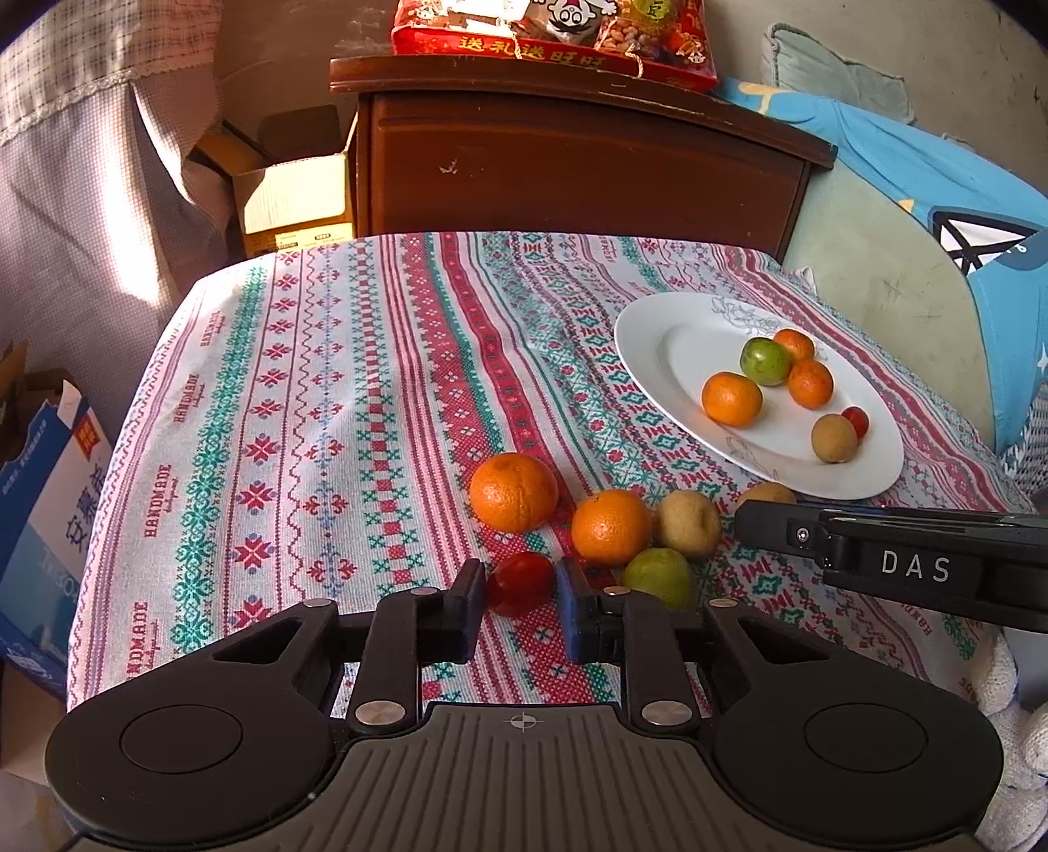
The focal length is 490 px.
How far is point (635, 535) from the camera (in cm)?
17.0
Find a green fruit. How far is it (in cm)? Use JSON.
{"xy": [657, 577], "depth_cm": 15.6}
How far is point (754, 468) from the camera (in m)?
0.210
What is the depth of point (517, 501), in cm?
17.7
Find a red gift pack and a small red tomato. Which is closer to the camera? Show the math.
Red gift pack: at (557, 33), depth ≈ 41.8 cm
Small red tomato: at (520, 582), depth ≈ 16.1 cm
Comparison: 16.1 < 41.8
Closer to the camera: small red tomato
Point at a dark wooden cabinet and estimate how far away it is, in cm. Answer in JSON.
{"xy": [577, 164], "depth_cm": 36.7}
